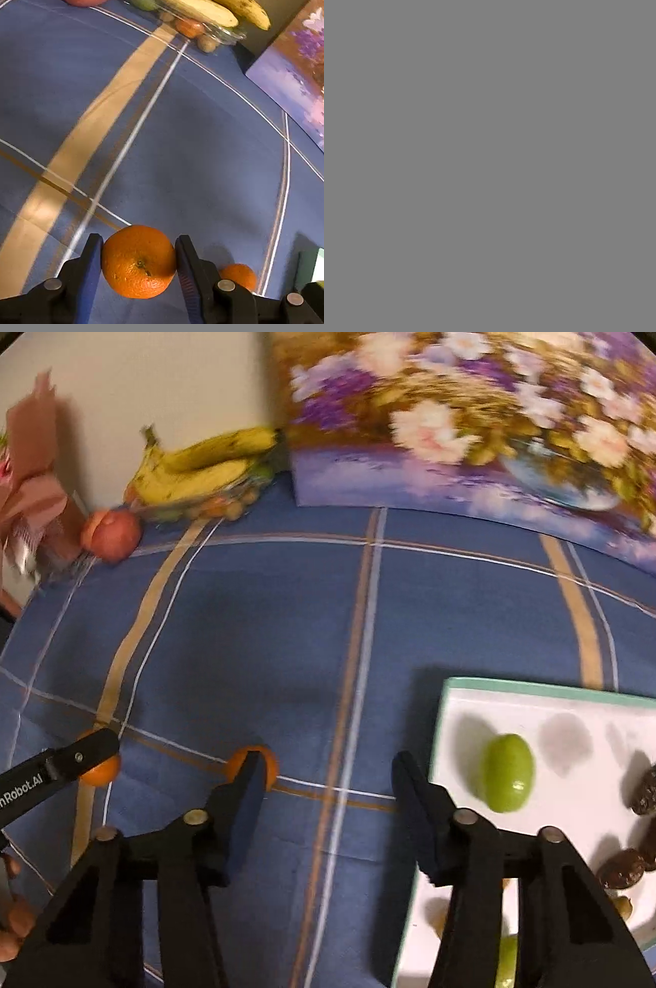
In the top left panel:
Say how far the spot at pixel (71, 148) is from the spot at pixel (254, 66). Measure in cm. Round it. Just about 30 centimeters.
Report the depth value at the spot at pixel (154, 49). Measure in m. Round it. I'd say 0.27 meters.
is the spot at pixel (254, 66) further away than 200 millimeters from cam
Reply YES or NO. YES
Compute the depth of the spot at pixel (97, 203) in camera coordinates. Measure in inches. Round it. Around 7 inches.
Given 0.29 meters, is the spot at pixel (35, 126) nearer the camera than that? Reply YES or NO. YES
